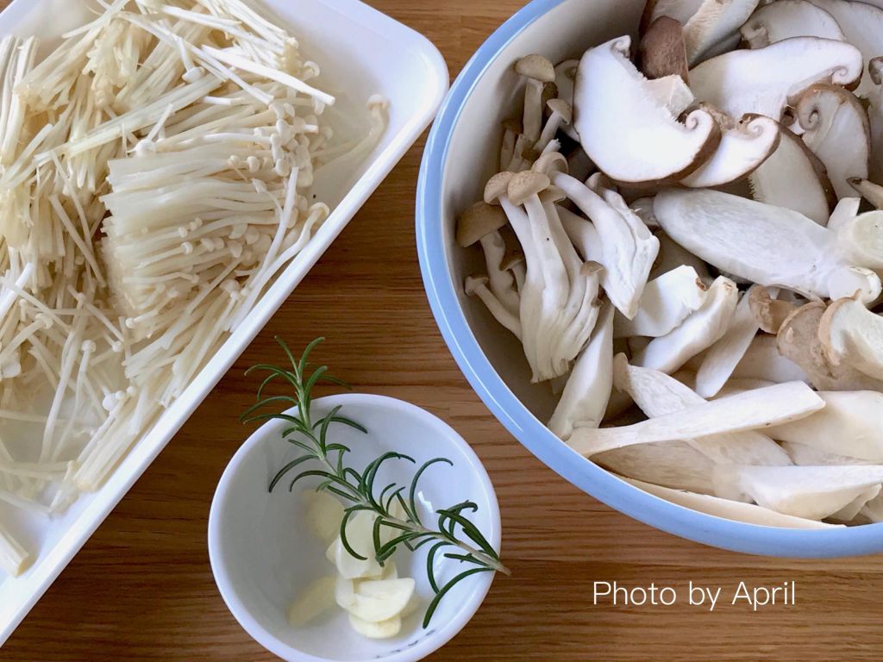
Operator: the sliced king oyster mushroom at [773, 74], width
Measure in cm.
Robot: 2.5 centimetres
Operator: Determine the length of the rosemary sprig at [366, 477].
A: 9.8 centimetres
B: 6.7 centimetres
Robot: A
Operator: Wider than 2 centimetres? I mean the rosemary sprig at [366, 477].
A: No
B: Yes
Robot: B
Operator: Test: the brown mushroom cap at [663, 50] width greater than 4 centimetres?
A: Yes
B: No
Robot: B
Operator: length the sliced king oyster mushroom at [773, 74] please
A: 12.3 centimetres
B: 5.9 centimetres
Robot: B
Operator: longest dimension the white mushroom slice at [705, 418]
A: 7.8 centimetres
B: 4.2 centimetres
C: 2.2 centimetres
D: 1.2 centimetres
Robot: A
